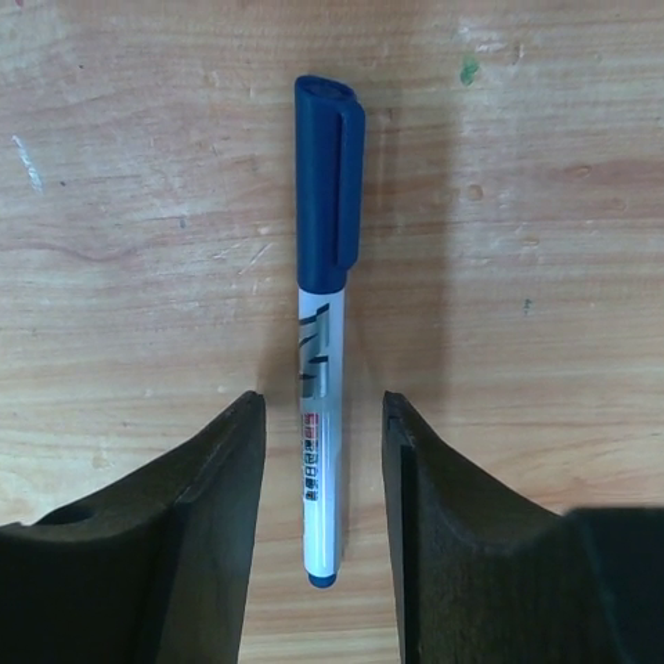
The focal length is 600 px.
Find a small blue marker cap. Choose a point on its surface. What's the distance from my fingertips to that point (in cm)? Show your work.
Where the fingertips would meet: pixel (323, 407), depth ≈ 14.9 cm
Small blue marker cap: pixel (329, 114), depth ≈ 10.9 cm
Forward = object depth − fingertip depth = 10.9 − 14.9 = -4.0 cm
Right of the fingertips ≈ 0.3 cm
Down from the fingertips ≈ -5.9 cm
Total distance = √(forward² + right² + down²) = √((-4.0)² + 0.3² + (-5.9)²) = 7.1 cm
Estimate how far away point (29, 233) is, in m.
0.131
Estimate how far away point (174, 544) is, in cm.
7.0
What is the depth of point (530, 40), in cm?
11.1
